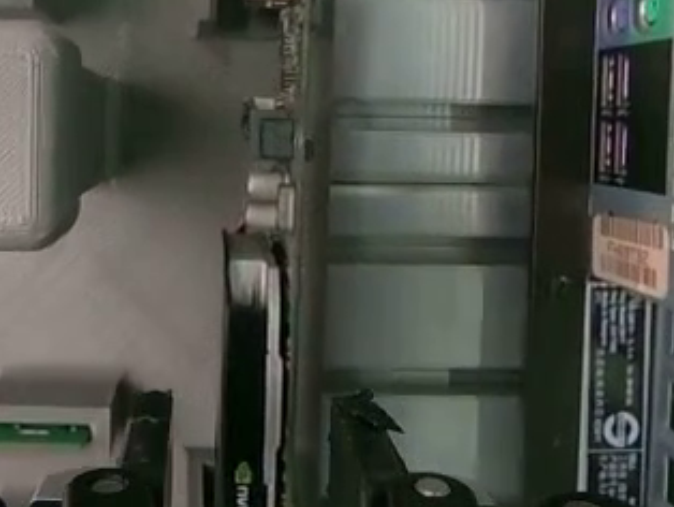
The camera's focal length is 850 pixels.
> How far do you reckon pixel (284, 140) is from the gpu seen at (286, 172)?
Straight line: 0.7 cm.
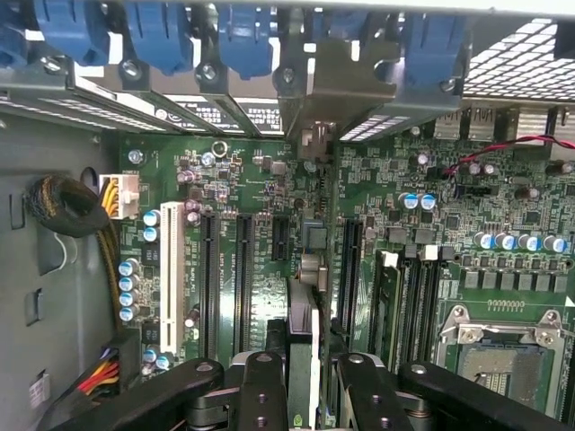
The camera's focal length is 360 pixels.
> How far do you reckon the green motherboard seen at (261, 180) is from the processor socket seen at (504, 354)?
Straight line: 17.8 cm.
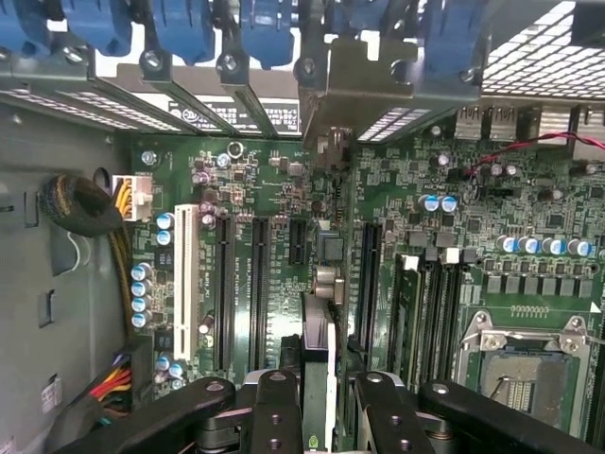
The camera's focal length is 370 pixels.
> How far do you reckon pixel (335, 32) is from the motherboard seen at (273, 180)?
Straight line: 11.9 cm.
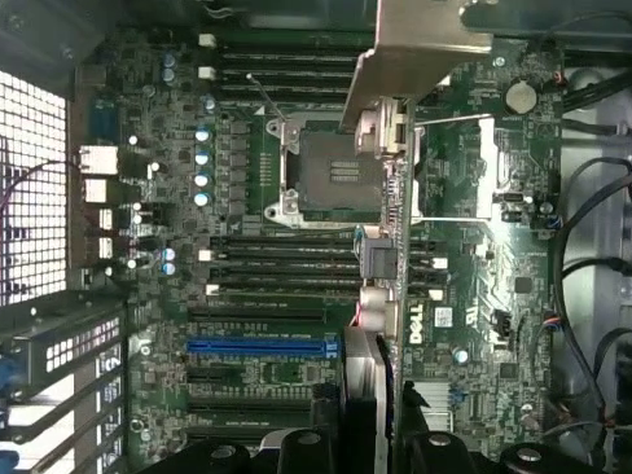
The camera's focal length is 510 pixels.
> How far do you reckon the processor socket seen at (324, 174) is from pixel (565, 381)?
Straight line: 21.6 cm.
